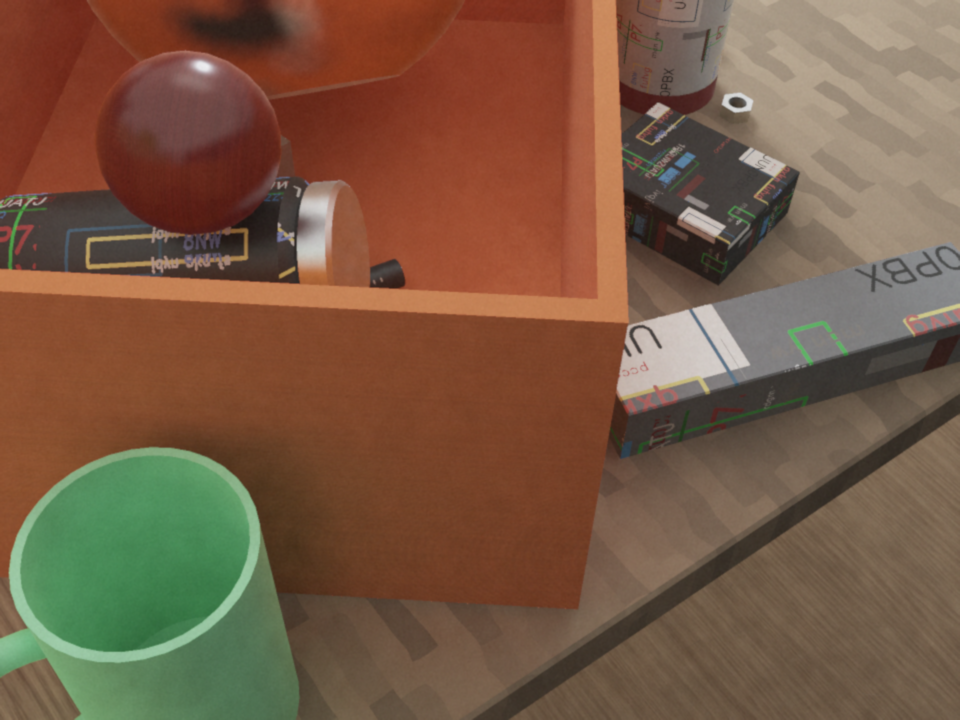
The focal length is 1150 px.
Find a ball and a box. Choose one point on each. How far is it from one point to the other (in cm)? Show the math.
Ball: at (188, 143), depth ≈ 39.4 cm
Box: at (786, 348), depth ≈ 49.9 cm
Offset in the image plane ≈ 24.3 cm
Depth offset = 49.9 - 39.4 = 10.5 cm
Distance = √(offset in the image plane² + depth offset²) = √(24.3² + 10.5²) = 26.5 cm
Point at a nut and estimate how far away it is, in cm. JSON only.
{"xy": [736, 108], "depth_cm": 64.4}
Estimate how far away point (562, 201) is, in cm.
58.8
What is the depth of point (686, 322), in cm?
50.8
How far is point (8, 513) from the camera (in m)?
0.419
